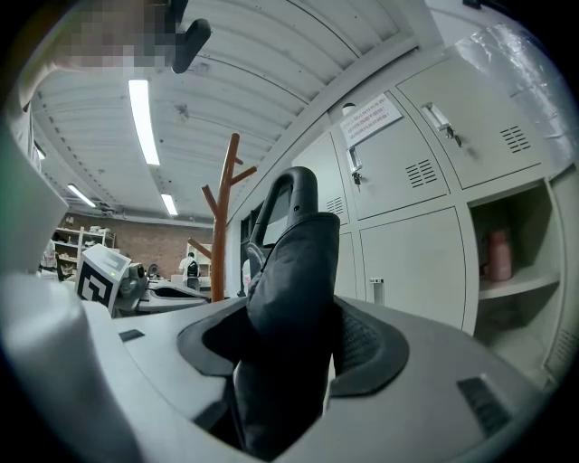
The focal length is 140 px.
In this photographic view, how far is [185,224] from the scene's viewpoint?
3.619m

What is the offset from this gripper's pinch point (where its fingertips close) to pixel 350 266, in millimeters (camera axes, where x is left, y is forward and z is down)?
(-198, 303, 64)

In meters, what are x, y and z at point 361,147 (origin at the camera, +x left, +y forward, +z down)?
(-0.243, 0.399, -0.283)

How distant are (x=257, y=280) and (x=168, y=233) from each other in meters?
4.970

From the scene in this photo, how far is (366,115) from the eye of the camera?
0.372 m

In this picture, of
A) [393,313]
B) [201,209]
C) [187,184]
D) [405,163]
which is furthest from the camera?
[201,209]

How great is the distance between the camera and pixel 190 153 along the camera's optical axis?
1.654 metres

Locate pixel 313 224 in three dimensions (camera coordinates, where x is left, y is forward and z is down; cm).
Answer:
(-1.6, 9.8, -0.4)

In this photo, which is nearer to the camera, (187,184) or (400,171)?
(400,171)

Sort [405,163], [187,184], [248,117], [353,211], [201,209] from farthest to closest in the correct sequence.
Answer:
[201,209], [187,184], [248,117], [353,211], [405,163]

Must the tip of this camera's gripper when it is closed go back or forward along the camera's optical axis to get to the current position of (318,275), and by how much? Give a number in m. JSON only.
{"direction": "back", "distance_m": 0.021}

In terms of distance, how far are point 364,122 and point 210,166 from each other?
2446 millimetres

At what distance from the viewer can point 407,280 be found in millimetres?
267

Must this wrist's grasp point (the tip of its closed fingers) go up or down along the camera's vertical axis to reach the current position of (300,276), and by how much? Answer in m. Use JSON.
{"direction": "up", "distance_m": 0.024}

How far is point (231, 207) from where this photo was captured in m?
3.744

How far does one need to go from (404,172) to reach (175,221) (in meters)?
4.887

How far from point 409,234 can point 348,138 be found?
400 millimetres

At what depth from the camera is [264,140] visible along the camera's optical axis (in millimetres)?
1710

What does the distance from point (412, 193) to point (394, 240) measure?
12.8 cm

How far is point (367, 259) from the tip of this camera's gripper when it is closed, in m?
0.350

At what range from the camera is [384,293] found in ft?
1.018

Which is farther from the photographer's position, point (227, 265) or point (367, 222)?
point (227, 265)

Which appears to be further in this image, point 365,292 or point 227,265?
point 227,265

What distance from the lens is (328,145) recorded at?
0.524 m

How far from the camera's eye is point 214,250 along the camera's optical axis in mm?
323

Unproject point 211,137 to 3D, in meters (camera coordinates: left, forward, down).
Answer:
(1.076, 1.482, -1.255)

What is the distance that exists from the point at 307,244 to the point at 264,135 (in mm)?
2028
